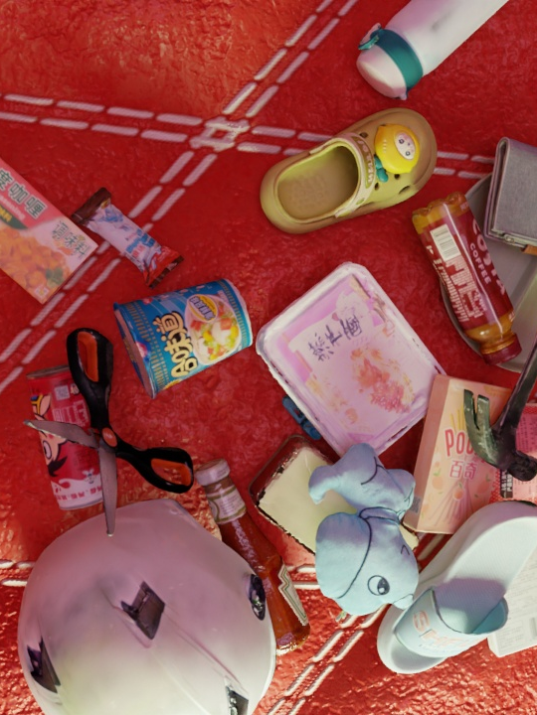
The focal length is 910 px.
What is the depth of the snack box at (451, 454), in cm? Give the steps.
Edges: (475, 382), (447, 534)
True span ~ 15.6 cm
Apparent span = sqrt((475 - 447)**2 + (534 - 382)**2) = 155 px
Distance = focal length * true span / apparent span = 910 * 15.6 / 155 = 91.6 cm
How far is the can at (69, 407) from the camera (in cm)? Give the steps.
Edges: (51, 367), (83, 508)
True span ~ 13.7 cm
Apparent span = sqrt((83 - 51)**2 + (508 - 367)**2) = 145 px
Distance = focal length * true span / apparent span = 910 * 13.7 / 145 = 86.0 cm
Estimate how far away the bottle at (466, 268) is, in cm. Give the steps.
Edges: (435, 200), (505, 361)
True span ~ 17.7 cm
Apparent span = sqrt((505 - 435)**2 + (361 - 200)**2) = 176 px
Distance = focal length * true span / apparent span = 910 * 17.7 / 176 = 91.5 cm
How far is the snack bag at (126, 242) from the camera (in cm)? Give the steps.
Edges: (86, 201), (166, 274)
True span ~ 10.4 cm
Apparent span = sqrt((166 - 86)**2 + (274 - 201)**2) = 108 px
Distance = focal length * true span / apparent span = 910 * 10.4 / 108 = 87.6 cm
